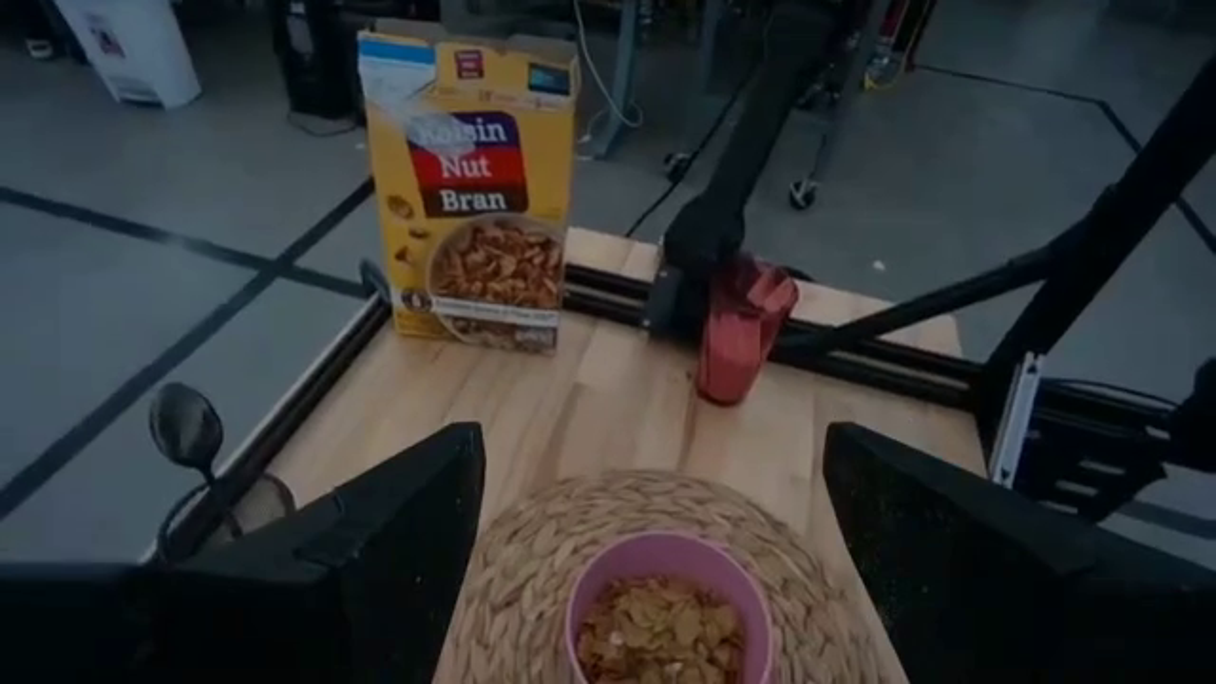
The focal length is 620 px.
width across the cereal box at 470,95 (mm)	201
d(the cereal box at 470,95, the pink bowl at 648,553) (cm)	44.1
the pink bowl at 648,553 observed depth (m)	0.504
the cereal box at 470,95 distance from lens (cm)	57.1
